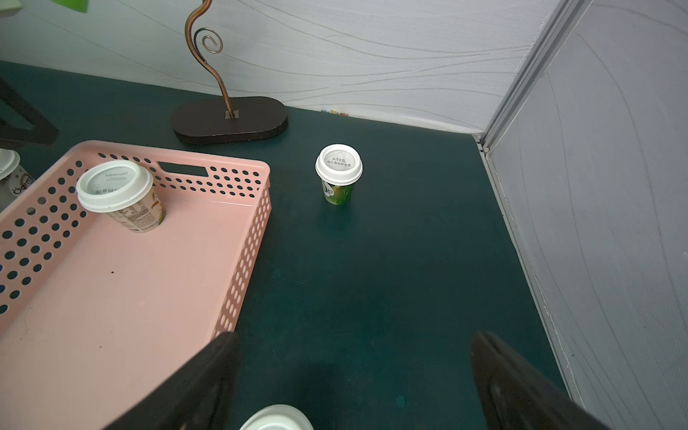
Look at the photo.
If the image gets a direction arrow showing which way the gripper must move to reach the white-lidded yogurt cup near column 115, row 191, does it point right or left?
left

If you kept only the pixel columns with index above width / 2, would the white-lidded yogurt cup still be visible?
no

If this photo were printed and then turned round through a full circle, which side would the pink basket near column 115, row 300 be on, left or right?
left

